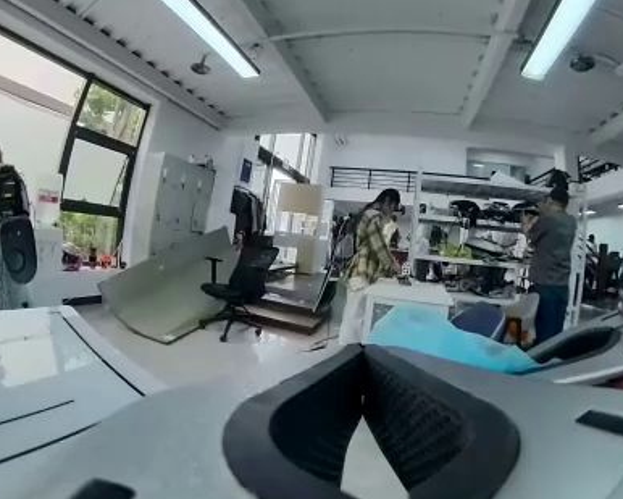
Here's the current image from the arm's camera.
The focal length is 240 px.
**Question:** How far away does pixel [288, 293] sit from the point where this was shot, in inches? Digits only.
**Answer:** 138.6

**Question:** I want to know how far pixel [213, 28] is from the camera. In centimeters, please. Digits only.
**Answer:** 137.5

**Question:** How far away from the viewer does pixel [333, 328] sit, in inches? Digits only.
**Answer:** 112.7

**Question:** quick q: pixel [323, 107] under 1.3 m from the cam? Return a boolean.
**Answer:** False

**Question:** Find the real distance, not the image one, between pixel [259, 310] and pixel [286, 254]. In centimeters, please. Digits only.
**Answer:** 230.4

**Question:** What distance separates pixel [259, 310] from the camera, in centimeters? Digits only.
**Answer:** 298.5

